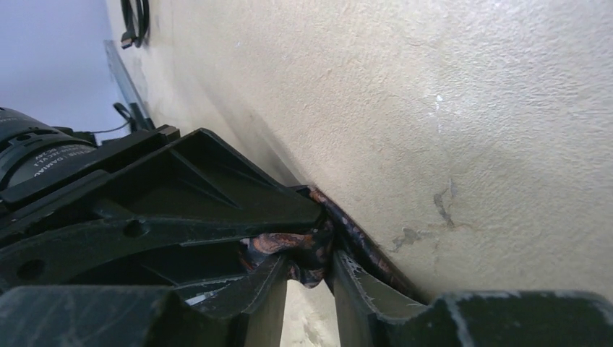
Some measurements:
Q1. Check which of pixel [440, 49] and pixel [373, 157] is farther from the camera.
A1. pixel [373, 157]

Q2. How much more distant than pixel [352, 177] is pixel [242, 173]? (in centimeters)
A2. 2.5

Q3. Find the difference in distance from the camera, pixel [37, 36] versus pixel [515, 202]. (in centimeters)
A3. 48.0

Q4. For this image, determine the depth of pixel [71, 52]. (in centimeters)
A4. 61.0

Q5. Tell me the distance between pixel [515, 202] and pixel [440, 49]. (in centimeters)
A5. 4.7

